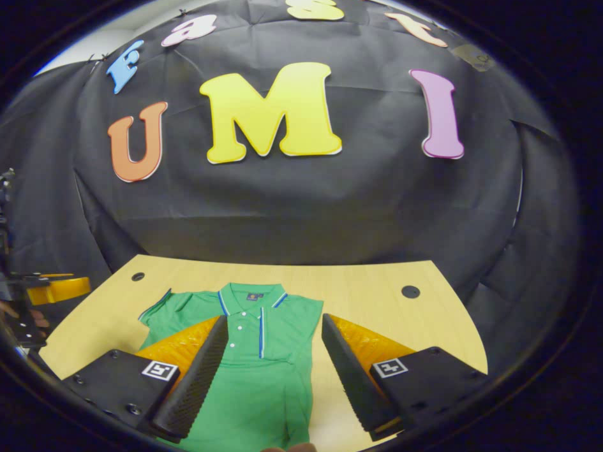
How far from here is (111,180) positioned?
1.586 feet

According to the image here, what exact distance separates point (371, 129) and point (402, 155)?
0.109m

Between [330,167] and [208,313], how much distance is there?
0.505 meters

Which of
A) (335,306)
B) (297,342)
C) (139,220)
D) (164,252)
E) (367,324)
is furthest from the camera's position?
(164,252)

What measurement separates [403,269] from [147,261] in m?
0.923

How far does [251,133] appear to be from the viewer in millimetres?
453

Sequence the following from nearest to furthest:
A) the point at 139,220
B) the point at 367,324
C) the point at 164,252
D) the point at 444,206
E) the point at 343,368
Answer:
the point at 343,368 < the point at 367,324 < the point at 444,206 < the point at 139,220 < the point at 164,252

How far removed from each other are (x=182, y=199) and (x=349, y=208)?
0.485m

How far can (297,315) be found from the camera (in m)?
0.424

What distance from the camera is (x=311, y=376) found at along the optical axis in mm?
271

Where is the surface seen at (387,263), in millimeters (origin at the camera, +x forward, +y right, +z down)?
(617, 288, 136)

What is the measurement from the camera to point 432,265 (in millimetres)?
568

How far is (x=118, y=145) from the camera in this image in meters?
0.430

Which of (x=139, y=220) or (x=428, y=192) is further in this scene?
(x=139, y=220)

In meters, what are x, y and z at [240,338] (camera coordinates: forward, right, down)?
(0.354, -0.120, 0.271)

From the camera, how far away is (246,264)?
626mm

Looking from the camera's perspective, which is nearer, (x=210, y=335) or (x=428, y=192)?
(x=210, y=335)

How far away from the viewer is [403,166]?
459 mm

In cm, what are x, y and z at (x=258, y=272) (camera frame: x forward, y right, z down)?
(58.6, -12.6, 15.9)

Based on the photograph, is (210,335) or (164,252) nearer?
(210,335)

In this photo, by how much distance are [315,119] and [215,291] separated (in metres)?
0.571

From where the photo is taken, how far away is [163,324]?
13.85 inches

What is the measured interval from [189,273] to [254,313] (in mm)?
295
